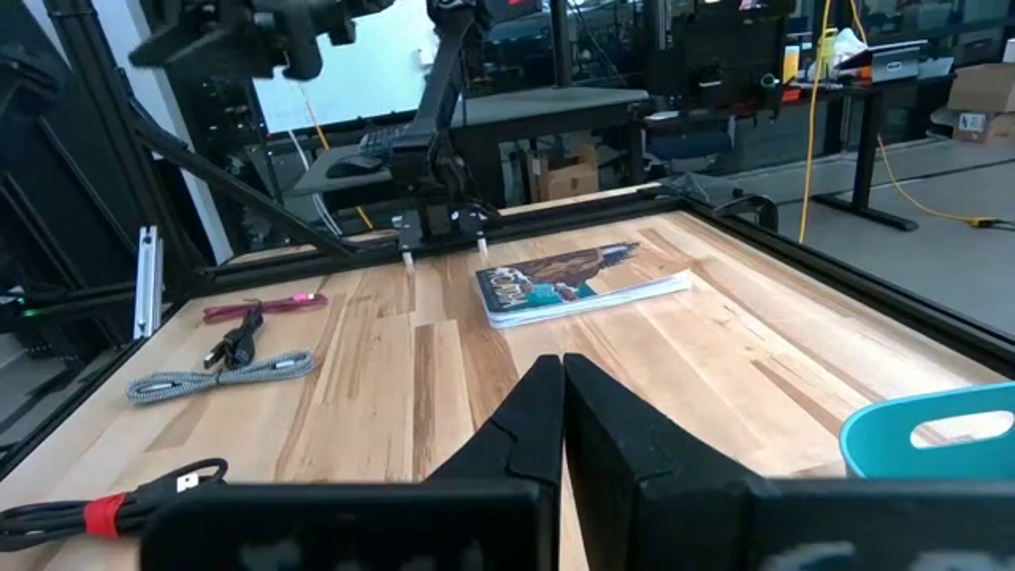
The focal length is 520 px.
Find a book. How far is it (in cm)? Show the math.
Position in the image: (565, 284)
Edges: (483, 301), (675, 262)
Size in pixels = sqrt((675 - 483)^2 + (301 - 262)^2) = 196 px
Physical size ≈ 22.8 cm
Depth = focal length * physical size / size in pixels = 520 * 22.8 / 196 = 60.5 cm
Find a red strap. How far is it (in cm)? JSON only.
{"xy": [100, 508], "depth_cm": 30.6}
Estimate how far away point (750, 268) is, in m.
0.555
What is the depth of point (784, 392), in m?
0.367
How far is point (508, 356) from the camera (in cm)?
46.0
